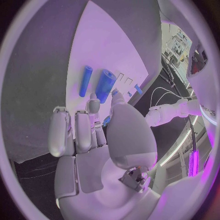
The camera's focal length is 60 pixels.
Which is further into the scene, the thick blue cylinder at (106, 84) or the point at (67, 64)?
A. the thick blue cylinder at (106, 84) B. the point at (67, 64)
A
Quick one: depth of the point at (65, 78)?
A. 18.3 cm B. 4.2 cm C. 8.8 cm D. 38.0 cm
C
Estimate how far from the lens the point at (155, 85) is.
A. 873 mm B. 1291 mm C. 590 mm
C
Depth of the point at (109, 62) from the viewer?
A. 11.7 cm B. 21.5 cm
A
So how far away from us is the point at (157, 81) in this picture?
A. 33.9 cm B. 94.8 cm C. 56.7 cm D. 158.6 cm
C
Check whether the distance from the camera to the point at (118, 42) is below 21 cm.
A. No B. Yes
B
